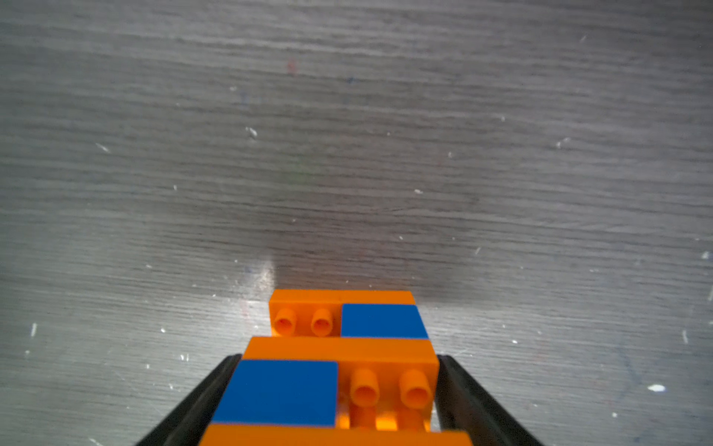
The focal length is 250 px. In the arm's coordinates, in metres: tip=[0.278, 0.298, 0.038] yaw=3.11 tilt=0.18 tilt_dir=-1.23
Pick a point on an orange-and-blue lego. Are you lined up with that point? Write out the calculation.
Orange-and-blue lego: at (339, 347)
Where the gripper would land: (353, 321)
Gap right in the picture ≈ -0.003 m
Gap up in the picture ≈ 0.015 m (measured in the arm's xy plane; from this camera angle, the point appears below the landing spot)
Picture right, in the arm's axes = (cos(yaw), sin(yaw)) = (cos(3.11), sin(3.11)) = (-1.000, 0.032)
Picture up, in the arm's axes = (-sin(yaw), cos(yaw)) = (-0.032, -1.000)
Move = gap right * picture right + gap up * picture up = -0.003 * (-1.000, 0.032) + 0.015 * (-0.032, -1.000) = (0.003, -0.015) m
Goal = tip + move = (0.278, 0.298) + (0.003, -0.015) = (0.281, 0.283) m
Distance to move = sqrt(0.003^2 + (-0.015)^2) = 0.015 m
Lined up (within 0.02 m)? 0.015 < 0.02, so yes
